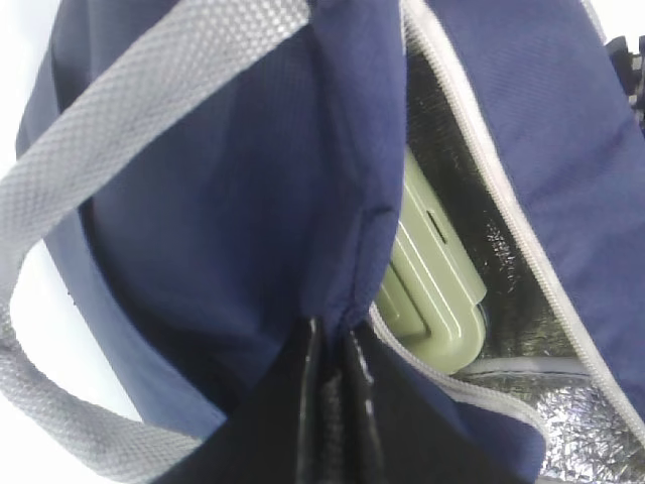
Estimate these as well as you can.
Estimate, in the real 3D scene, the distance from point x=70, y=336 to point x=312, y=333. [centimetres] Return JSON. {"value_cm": 19.7}
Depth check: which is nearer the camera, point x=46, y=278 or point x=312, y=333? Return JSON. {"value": "point x=312, y=333"}
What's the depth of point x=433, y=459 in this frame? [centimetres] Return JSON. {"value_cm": 6.6}
